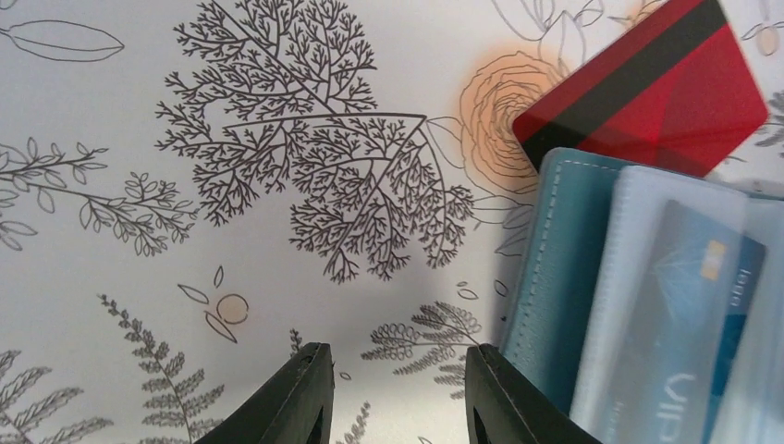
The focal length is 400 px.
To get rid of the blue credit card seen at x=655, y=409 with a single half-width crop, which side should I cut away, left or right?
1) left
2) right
2
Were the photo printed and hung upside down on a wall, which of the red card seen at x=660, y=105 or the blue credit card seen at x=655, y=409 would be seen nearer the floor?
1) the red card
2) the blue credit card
1
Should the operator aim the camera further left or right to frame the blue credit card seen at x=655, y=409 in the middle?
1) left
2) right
2
